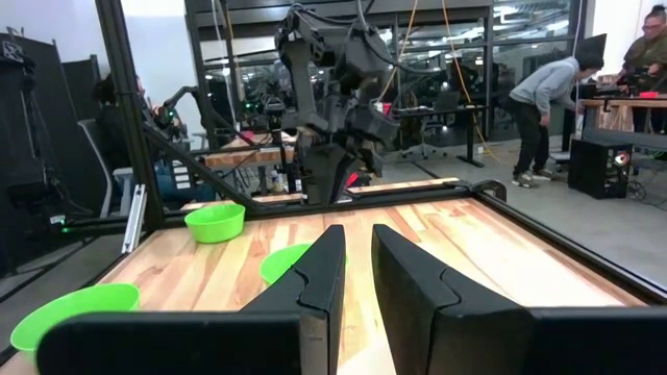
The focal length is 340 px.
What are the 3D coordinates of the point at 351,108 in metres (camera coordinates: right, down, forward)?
(0.028, -0.108, 0.475)

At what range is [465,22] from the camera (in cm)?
426.2

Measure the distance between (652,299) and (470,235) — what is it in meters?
0.249

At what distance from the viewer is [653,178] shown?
8.823 ft

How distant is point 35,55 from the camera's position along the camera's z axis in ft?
9.005

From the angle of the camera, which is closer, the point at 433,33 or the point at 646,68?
the point at 646,68

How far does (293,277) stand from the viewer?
0.070 m

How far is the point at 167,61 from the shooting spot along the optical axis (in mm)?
2859

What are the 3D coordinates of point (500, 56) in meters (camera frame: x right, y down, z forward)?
(2.175, -1.668, 4.331)

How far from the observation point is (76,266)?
2.473 m

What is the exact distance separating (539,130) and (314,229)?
10.687ft

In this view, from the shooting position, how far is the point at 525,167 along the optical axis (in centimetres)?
327.0

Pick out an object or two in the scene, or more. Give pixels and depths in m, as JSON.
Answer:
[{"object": "table", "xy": [630, 102], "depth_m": 2.557}]

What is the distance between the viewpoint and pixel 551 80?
3126 mm

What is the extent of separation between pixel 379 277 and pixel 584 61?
4090mm

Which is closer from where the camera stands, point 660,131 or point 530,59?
point 660,131

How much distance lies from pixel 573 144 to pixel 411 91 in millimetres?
1873

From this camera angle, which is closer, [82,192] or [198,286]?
[198,286]
